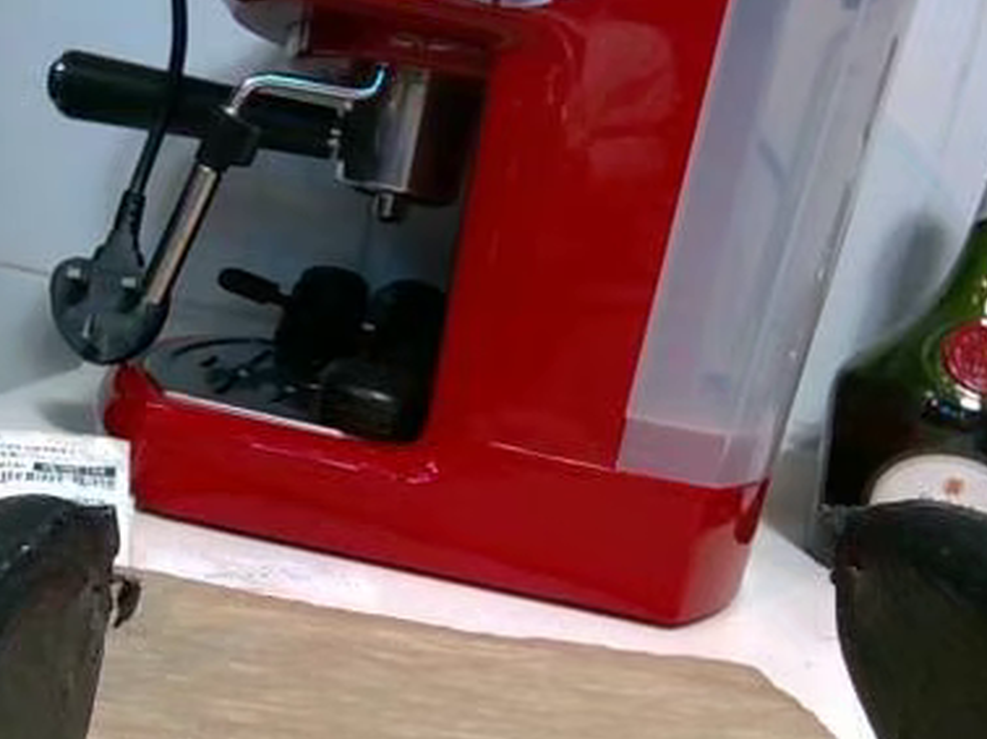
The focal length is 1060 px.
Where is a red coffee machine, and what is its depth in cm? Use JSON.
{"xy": [554, 207], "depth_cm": 34.6}
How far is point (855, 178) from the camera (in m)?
0.367
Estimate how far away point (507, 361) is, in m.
0.358
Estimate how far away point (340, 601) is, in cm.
34.0
